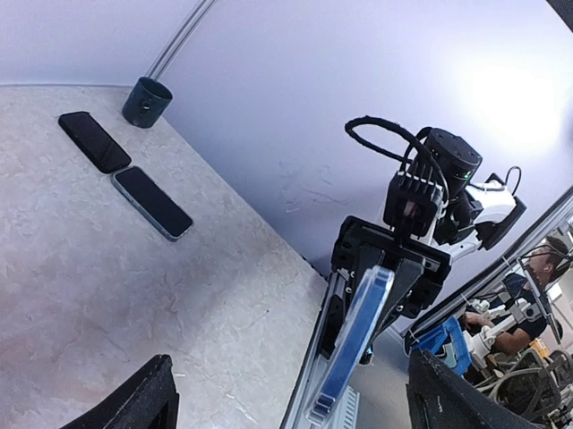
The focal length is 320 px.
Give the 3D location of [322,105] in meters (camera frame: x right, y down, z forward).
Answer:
(0.083, -0.257, 0.706)

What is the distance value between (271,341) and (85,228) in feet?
1.042

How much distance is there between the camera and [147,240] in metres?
0.428

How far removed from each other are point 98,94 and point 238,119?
1.157 ft

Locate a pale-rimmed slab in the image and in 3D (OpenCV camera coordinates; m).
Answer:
(153, 202), at (-0.216, -0.021, 0.480)

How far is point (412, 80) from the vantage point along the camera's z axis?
24.97 inches

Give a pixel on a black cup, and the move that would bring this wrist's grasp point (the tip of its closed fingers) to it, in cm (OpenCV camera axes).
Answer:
[145,100], offset (-28.8, -28.2, 47.3)

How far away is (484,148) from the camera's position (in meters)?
0.629

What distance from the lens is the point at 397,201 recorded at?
198 mm

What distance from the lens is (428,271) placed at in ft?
0.823

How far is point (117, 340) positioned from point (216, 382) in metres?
0.129

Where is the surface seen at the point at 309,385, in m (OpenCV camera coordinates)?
(0.034, 0.268, 0.447)

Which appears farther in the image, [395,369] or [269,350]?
[395,369]

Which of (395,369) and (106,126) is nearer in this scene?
(106,126)

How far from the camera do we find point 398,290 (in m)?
0.220

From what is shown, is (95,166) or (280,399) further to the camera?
(95,166)

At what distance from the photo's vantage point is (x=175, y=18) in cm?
66.6

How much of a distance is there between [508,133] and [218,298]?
2.338 ft

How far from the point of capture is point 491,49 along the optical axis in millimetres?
554

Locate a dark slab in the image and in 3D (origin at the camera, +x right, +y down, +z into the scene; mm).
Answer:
(94, 142), at (-328, -124, 461)
